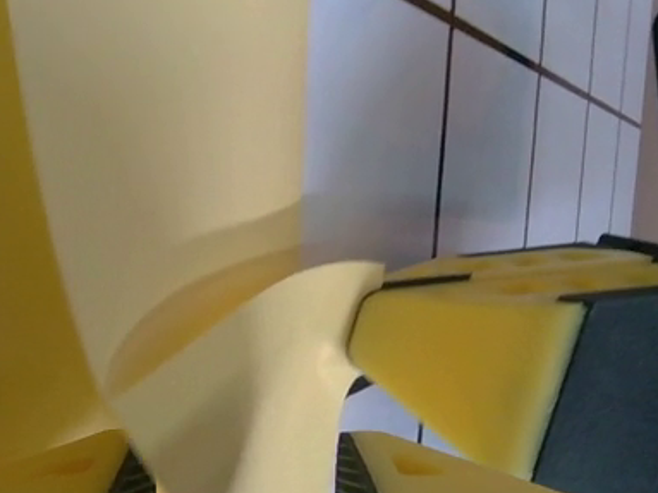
Expressed in the hand's own frame, the displacement to the paper located at (153, 55) is 1.4 centimetres to the left, 4.7 centimetres up and 3.7 centimetres forward.
